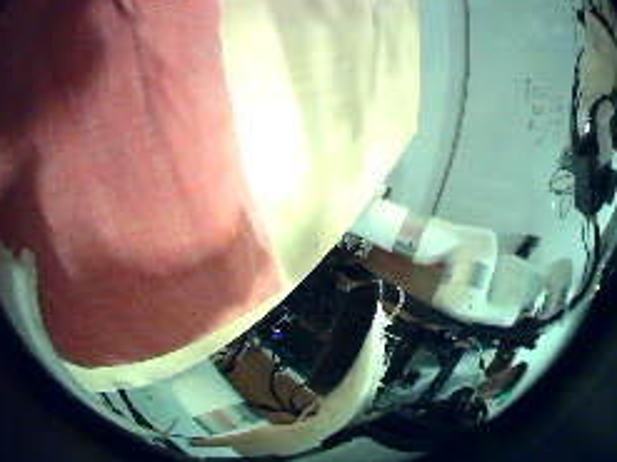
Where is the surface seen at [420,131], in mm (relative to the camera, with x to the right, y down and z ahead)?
(651, -486, 873)

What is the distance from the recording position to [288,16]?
0.230 feet

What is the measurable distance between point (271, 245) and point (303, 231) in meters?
0.05

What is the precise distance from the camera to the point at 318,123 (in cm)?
15.5

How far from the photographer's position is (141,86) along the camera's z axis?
50 mm

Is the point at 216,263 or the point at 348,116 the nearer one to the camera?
the point at 216,263

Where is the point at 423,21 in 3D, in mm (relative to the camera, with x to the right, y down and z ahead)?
(561, -804, 387)

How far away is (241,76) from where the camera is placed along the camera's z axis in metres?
0.08

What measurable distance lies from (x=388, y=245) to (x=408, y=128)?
30.4cm

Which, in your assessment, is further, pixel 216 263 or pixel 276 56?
pixel 216 263

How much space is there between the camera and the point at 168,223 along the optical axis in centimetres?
10.7

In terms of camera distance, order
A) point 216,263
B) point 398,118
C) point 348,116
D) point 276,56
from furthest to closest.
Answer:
point 398,118 > point 348,116 > point 216,263 > point 276,56

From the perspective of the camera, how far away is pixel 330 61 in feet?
0.40

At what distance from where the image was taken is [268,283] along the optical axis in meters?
0.24

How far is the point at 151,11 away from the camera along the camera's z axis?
1.01 inches

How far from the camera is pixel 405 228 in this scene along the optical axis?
0.34 metres

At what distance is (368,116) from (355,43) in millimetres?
103

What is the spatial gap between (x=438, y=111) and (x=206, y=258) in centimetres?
111.1

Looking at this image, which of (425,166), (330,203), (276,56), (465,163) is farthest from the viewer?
(425,166)

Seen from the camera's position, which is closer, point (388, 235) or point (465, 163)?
point (388, 235)

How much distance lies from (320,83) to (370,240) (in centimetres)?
32.9

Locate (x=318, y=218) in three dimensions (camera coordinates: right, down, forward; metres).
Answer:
(0.012, -0.015, 0.244)

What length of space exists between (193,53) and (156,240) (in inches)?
4.61
